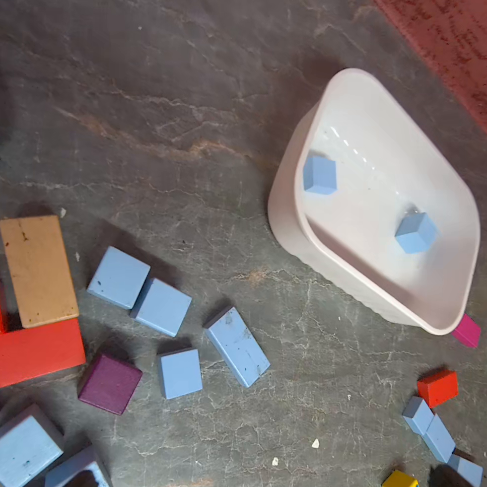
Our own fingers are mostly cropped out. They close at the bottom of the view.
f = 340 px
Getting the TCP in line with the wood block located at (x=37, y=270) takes 5.2 inches to the left and 0.4 inches up.
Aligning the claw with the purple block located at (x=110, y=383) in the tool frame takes 3.9 inches to the left and 2.2 inches down.
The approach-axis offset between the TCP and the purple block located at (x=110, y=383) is 4.2 inches.
